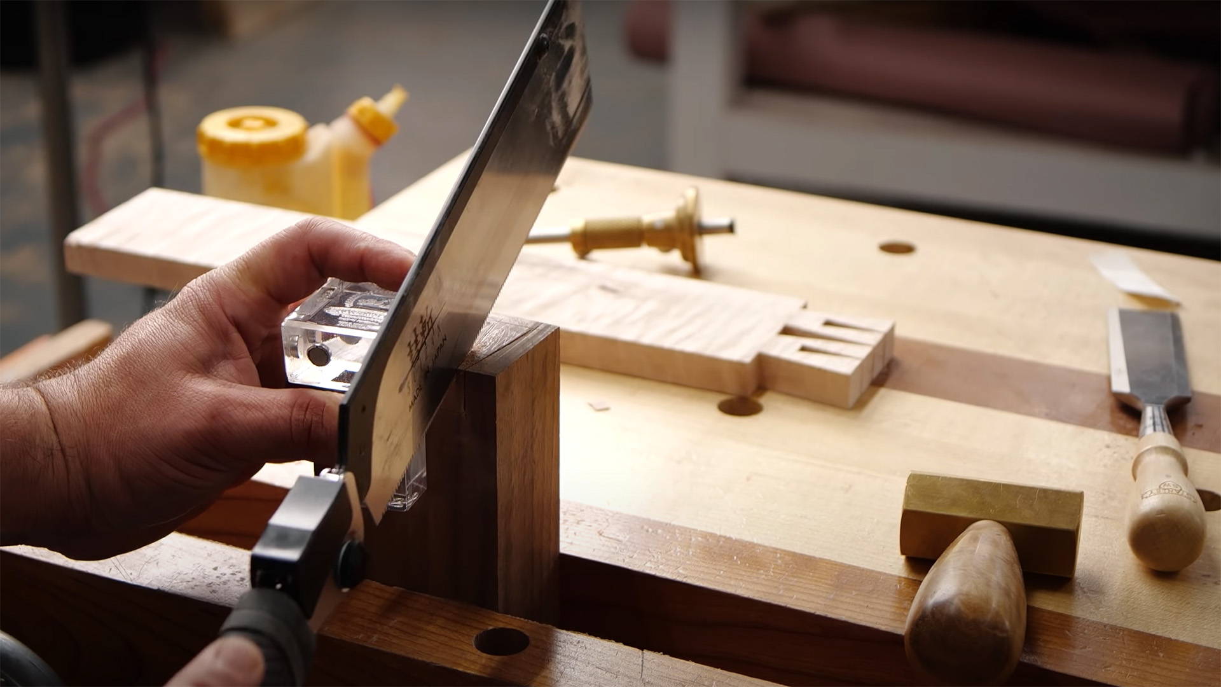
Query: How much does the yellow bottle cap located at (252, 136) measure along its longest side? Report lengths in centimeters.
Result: That's around 6.0 centimeters.
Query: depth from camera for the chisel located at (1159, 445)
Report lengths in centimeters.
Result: Approximately 74.5 centimeters.
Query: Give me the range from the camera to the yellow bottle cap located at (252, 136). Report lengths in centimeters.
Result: Roughly 97.9 centimeters from the viewpoint.
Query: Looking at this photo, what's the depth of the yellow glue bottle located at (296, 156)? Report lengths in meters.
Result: That's 0.993 meters.
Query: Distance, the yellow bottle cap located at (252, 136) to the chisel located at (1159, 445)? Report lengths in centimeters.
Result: Estimated: 51.1 centimeters.
